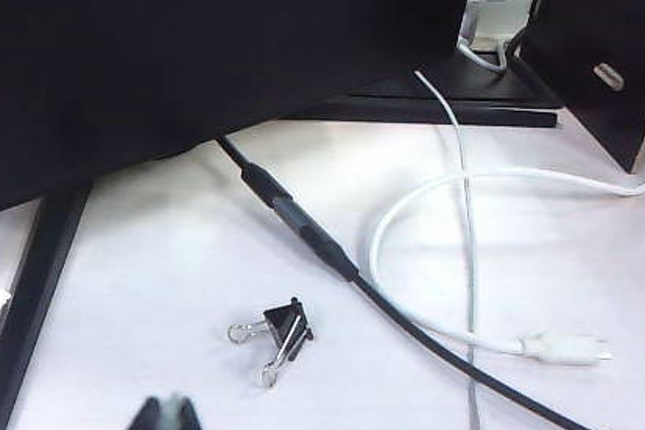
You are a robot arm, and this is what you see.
Relative to the gripper, how far over to the left or right is the binder clip at pixel (274, 334)? I need it in centimeters.
Answer:
right 2.2 centimeters
Approach-axis distance from fingertips to the binder clip at pixel (274, 334), please. I need it in centimeters.
Answer:
approx. 16.1 centimeters
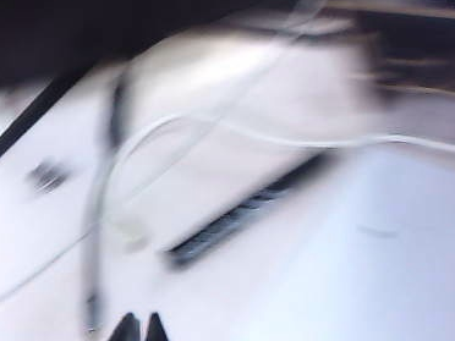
Relative to the gripper, how far over to the left or right is the marker at pixel (246, 210)? I need it in centimeters.
Answer:
right 3.9 centimeters
Approach-axis distance from fingertips to the marker at pixel (246, 210), please. I need it in centimeters.
Answer:
approx. 23.9 centimeters
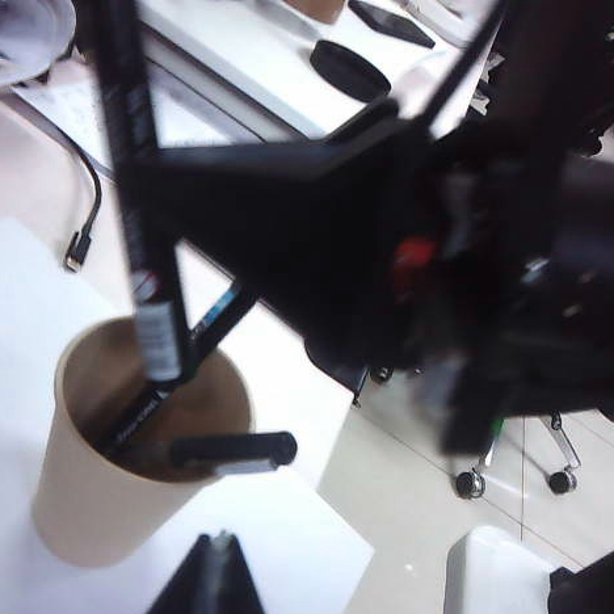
Relative to the gripper, how far over to the left or right is the cup at pixel (112, 487)? I need it in centimeters.
Answer:
left 4.6 centimeters
Approach-axis distance from fingertips to the cup at pixel (112, 487), please. I need it in centimeters.
Answer:
approx. 7.9 centimeters
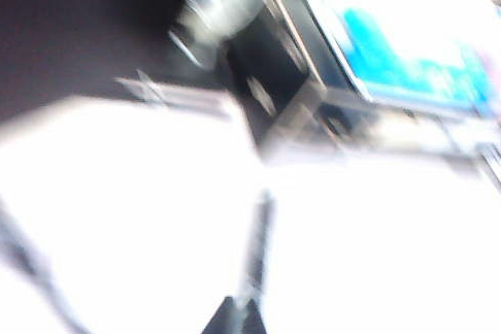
Approach-axis distance from fingertips to the marker at pixel (257, 246), please. I need it in centimeters.
Answer:
approx. 24.2 centimeters
